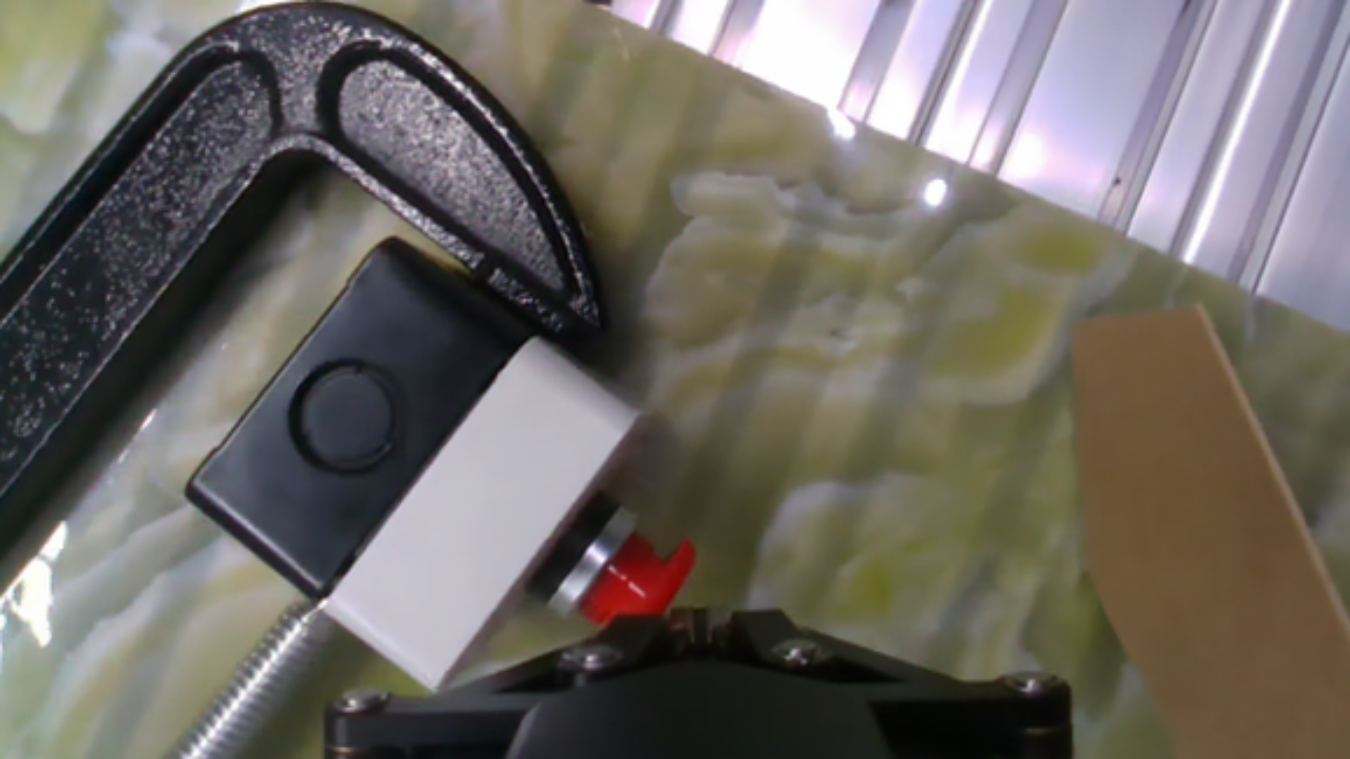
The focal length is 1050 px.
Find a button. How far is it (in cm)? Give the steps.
Location: (346, 400)
Edges: (344, 365), (344, 470)
Span in the image = 470 - 365 = 105 px
Actual span ≈ 2.2 cm
Depth = focal length * actual span / span in the image = 1050 * 2.2 / 105 = 22.0 cm
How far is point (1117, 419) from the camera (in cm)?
27.5
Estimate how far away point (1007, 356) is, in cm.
29.5
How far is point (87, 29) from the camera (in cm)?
29.5
